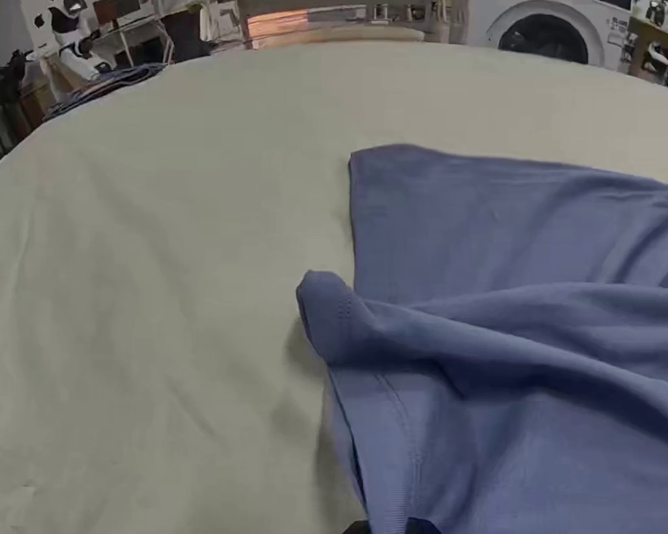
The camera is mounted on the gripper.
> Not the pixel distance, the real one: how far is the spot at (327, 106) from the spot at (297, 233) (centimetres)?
23.2
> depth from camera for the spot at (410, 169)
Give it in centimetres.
28.4
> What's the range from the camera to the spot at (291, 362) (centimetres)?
17.4
